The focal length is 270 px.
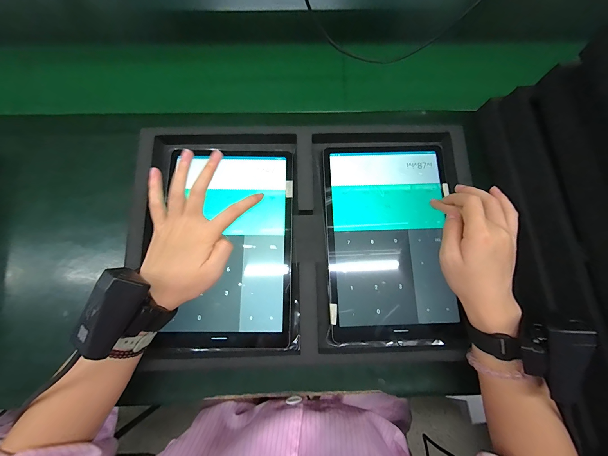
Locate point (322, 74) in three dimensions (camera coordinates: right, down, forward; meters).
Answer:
(0.030, -0.248, 0.432)

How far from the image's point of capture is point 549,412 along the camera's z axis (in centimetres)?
25.7

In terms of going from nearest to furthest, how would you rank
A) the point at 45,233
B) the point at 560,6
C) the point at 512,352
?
the point at 512,352 → the point at 45,233 → the point at 560,6

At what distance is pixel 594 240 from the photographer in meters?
0.278

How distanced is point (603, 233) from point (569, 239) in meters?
0.031

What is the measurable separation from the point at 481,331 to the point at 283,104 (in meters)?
0.401

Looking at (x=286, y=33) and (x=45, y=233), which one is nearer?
(x=45, y=233)

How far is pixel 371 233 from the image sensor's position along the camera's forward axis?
1.143 ft

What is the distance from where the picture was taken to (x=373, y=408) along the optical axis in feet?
1.434

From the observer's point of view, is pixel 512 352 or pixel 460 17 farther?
pixel 460 17

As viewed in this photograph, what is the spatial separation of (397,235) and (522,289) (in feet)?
0.577

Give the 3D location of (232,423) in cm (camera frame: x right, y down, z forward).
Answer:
(-8.7, 23.8, 32.4)

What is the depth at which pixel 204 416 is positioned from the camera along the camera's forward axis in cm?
31.9

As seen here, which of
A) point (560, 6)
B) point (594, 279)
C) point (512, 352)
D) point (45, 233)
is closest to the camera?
point (512, 352)

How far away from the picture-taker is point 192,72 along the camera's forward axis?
0.432 meters

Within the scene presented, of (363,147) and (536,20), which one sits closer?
(363,147)

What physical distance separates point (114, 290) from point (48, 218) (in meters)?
0.262

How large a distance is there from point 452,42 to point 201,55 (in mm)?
424

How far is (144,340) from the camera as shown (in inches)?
10.34

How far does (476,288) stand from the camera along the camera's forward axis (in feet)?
0.866

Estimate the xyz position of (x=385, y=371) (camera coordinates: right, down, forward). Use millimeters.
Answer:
(99, 174, 323)

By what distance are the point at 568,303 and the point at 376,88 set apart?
1.238ft

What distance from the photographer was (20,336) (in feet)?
1.095
